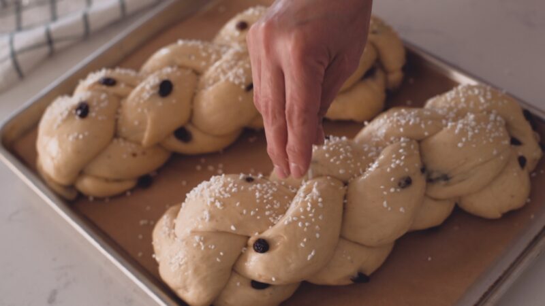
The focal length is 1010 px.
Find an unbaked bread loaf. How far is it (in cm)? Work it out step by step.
Position in the image: (180, 110)
Endpoints: (39, 148), (401, 45)
Size in pixels = sqrt((401 - 39)^2 + (148 - 45)^2) = 376 px
Physical size ≈ 29.0 cm
Distance from the camera = focal length * physical size / size in pixels = 1010 * 29.0 / 376 = 77.9 cm
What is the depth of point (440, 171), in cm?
70.9
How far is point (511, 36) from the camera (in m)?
0.87
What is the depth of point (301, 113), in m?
0.59
